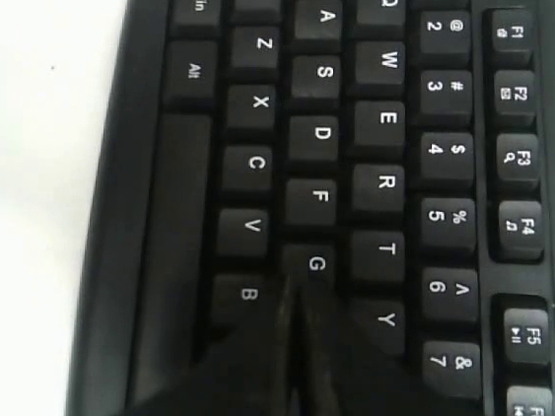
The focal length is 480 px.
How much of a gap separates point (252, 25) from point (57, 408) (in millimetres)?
130

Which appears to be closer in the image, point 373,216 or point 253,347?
point 253,347

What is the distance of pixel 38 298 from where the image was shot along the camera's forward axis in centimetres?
15.7

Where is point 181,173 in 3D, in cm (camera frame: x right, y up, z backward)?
(-2.8, 1.0, -14.2)

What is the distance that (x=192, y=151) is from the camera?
0.468 feet

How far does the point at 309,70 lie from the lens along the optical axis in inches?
5.60

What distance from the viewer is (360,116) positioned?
13.8cm

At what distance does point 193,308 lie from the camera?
0.133 meters

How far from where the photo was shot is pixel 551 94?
5.33 inches

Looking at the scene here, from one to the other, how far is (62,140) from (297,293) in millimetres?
107

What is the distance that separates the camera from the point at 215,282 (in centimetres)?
13.4

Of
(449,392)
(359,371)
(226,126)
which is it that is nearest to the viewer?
(359,371)

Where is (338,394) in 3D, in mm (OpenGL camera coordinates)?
(8, -25, -65)

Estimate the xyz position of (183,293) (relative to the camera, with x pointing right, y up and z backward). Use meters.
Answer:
(-0.026, -0.023, -0.135)

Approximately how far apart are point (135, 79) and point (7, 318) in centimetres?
8.5

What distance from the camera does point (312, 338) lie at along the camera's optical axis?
0.085 metres

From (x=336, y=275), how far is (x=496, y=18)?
0.286ft

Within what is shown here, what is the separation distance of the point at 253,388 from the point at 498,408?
8.4 cm

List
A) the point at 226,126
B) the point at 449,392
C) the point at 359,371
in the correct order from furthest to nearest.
the point at 226,126, the point at 449,392, the point at 359,371

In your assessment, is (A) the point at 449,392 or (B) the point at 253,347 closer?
(B) the point at 253,347

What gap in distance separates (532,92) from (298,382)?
10.0 centimetres

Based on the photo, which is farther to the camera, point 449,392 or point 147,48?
point 147,48

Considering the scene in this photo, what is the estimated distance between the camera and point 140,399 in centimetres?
13.2
